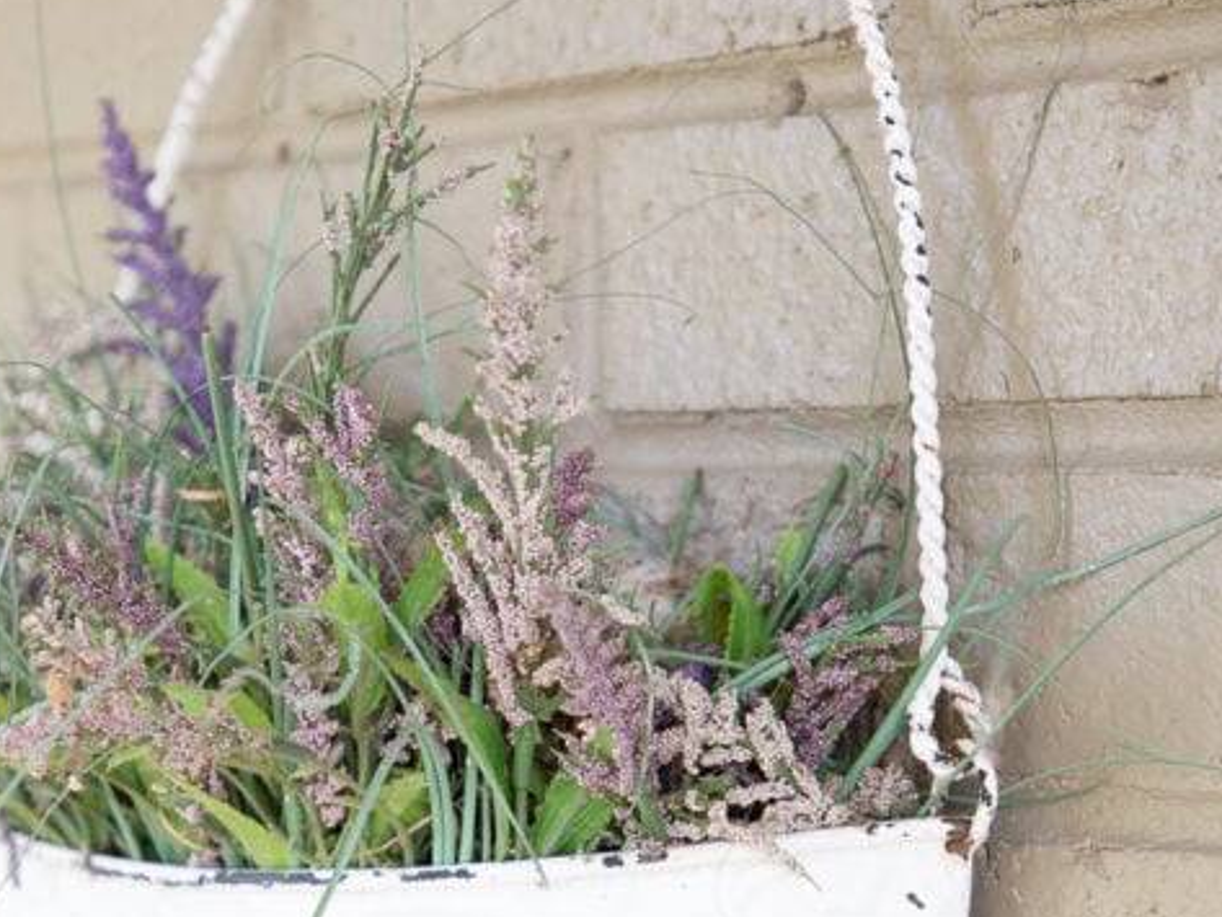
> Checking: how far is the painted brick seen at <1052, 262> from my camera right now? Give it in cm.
Around 64.9 cm.
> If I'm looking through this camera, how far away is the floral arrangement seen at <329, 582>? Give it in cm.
Around 62.0 cm.
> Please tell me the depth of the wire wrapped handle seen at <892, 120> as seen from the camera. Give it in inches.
Around 24.2 in.
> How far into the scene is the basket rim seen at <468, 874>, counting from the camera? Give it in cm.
Around 63.0 cm.
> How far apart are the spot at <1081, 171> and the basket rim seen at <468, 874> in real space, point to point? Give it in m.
Around 0.183 m.
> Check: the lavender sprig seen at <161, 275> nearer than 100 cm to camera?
Yes.
